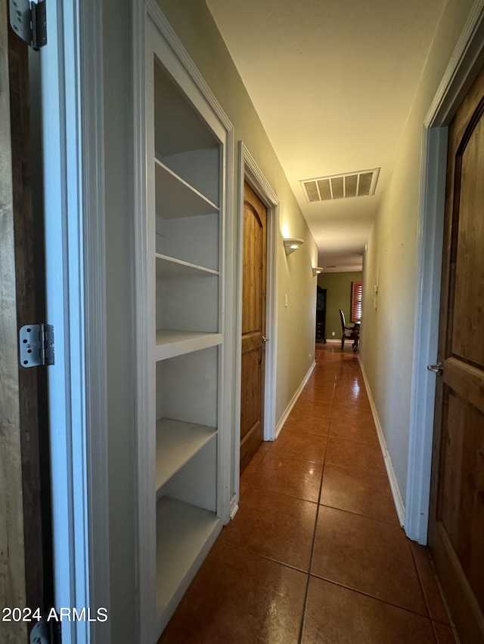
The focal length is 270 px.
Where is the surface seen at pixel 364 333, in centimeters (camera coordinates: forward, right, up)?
(492, 227, -21)

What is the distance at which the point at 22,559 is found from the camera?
69cm

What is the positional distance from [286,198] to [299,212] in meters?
0.79

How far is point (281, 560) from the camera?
1.27 meters

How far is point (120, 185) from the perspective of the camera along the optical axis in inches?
30.3

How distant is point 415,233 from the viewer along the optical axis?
5.11 feet

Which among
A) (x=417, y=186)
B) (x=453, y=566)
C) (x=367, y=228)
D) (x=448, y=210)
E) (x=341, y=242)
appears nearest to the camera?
(x=453, y=566)

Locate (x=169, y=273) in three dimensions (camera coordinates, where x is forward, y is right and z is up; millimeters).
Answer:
(1365, -370, 248)

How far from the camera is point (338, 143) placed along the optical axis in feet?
6.89

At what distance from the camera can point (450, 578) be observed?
1.06 meters

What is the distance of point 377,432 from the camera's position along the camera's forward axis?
8.44 ft

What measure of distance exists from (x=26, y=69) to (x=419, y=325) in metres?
1.73

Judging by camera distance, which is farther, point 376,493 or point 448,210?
point 376,493

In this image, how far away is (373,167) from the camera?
2.45m

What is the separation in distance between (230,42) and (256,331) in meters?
1.72

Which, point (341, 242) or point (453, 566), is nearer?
point (453, 566)

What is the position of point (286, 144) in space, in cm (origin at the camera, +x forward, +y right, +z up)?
(215, 36, 143)

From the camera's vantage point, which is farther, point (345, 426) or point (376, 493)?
point (345, 426)

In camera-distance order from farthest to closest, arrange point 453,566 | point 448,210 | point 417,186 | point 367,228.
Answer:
point 367,228
point 417,186
point 448,210
point 453,566

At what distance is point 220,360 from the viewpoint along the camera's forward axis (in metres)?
1.38

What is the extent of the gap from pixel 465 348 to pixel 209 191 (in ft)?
4.34

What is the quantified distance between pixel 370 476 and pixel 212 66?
2.61 metres

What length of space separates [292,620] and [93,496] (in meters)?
0.96
